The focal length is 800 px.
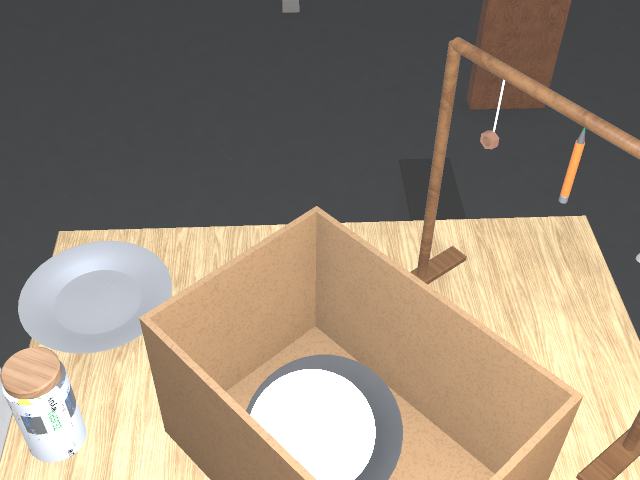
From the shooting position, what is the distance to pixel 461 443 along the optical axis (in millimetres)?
984

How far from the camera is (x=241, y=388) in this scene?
1.046 m

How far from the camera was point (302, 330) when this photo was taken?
3.617 feet

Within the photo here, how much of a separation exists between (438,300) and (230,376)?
31.1 cm

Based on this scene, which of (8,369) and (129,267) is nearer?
(8,369)

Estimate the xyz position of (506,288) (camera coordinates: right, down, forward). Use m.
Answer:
(0.275, 0.072, 1.181)

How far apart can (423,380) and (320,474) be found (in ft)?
0.554

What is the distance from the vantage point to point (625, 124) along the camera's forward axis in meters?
3.026

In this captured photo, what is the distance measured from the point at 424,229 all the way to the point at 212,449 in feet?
1.403

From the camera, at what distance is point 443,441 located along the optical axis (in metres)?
0.993

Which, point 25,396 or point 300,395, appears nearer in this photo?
point 25,396

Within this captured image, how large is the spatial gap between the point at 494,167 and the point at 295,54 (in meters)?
1.030

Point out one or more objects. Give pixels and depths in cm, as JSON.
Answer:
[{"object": "jar", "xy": [43, 404], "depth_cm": 88.5}, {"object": "pen", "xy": [572, 168], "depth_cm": 85.1}]

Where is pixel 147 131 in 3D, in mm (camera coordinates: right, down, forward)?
(-639, -402, 2961)

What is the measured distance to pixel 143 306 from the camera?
44.86 inches

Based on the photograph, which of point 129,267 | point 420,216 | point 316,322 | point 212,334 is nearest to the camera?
point 212,334

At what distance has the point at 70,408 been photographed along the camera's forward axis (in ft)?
3.047

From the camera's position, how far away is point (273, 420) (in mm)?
957
